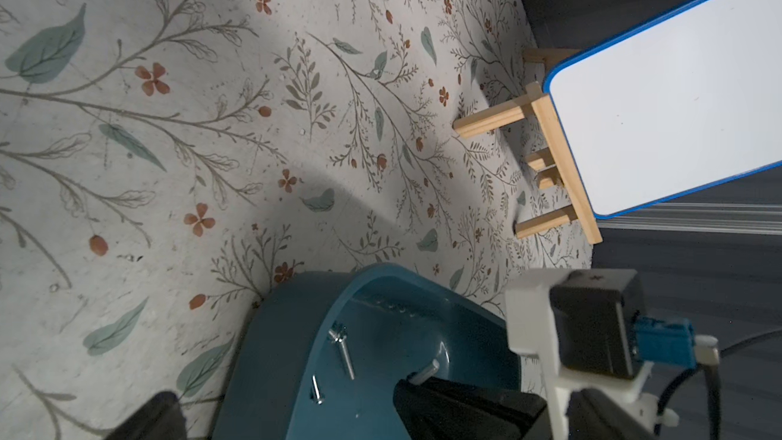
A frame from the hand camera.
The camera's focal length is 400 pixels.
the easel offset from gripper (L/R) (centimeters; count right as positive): 17.8
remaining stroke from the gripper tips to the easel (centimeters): 29.4
